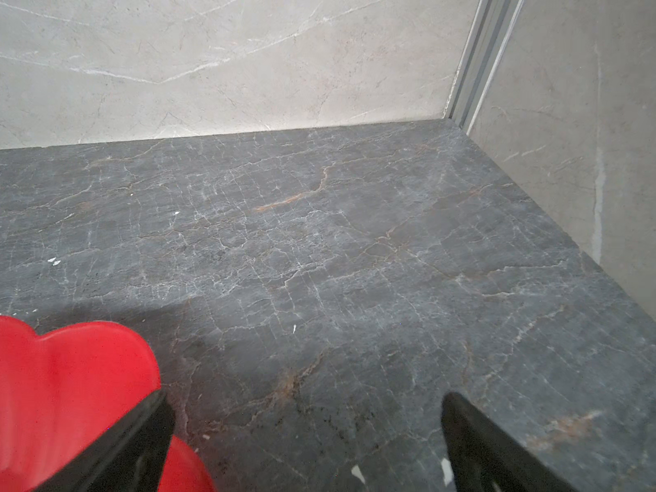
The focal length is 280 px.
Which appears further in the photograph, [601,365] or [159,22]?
[159,22]

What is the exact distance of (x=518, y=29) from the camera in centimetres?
33.3

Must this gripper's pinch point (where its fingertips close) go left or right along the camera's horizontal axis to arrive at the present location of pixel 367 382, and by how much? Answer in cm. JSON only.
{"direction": "right", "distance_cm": 3.1}

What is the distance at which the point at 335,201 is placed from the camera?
290mm

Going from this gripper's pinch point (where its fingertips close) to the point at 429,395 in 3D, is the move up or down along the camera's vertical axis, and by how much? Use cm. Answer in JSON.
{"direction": "down", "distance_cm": 3.6}

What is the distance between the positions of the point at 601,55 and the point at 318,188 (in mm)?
284

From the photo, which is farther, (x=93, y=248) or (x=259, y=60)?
(x=259, y=60)

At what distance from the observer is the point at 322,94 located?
0.386m

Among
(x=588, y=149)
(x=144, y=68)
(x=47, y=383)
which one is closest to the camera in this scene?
(x=47, y=383)

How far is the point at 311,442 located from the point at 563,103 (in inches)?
14.96

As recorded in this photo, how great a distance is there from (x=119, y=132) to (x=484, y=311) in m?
0.480

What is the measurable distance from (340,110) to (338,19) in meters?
0.099

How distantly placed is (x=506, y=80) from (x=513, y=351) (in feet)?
1.056

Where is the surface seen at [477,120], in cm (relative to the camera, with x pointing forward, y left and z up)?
(40.1, -20.9, 16.6)

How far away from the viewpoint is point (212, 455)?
14.7cm

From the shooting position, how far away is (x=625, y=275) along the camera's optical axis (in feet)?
0.887

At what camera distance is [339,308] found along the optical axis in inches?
8.30

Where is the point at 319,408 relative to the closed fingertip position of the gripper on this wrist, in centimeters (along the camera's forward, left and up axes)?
(7.1, -0.1, -4.1)

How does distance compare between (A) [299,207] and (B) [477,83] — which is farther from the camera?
(B) [477,83]

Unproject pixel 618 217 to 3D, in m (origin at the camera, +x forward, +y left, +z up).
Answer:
(0.270, -0.267, 0.025)

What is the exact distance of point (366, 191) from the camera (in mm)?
302

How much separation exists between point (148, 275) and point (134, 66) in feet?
0.911

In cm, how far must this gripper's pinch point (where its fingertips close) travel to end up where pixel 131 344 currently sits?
10.2

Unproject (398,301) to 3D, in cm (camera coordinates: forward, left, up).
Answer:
(21.5, -5.3, -4.0)

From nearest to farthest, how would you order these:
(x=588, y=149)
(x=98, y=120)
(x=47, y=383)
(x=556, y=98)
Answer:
(x=47, y=383), (x=588, y=149), (x=556, y=98), (x=98, y=120)

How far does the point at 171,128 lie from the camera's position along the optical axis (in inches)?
14.90

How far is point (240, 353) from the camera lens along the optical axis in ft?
0.606
